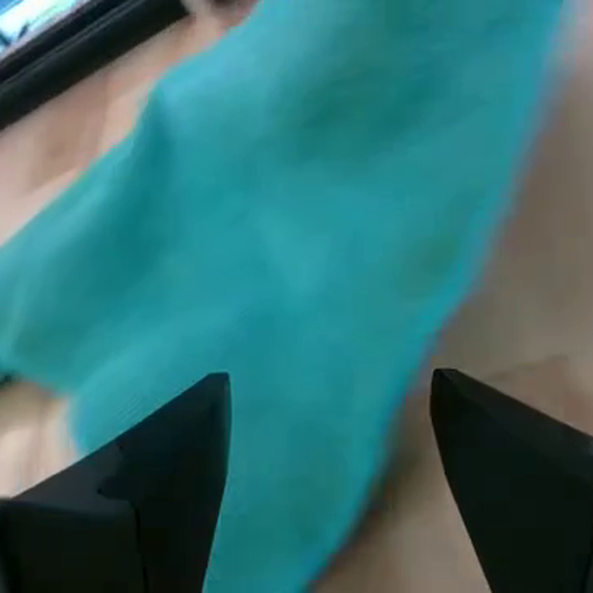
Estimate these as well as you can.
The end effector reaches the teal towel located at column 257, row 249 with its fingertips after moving 2 cm to the left, 2 cm up and 6 cm forward.
